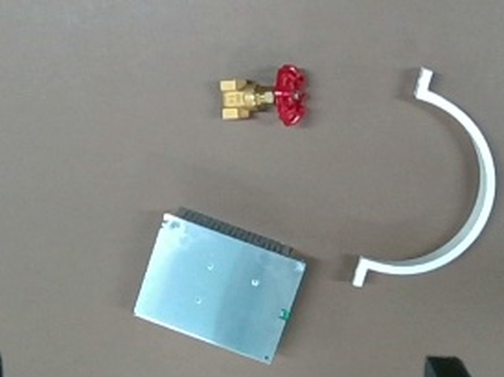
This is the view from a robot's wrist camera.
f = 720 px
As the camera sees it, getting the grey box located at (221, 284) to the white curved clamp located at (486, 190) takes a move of 22.5cm right, 8.3cm up and 1.8cm back.
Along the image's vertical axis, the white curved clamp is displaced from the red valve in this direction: down.
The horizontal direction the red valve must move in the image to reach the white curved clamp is right.
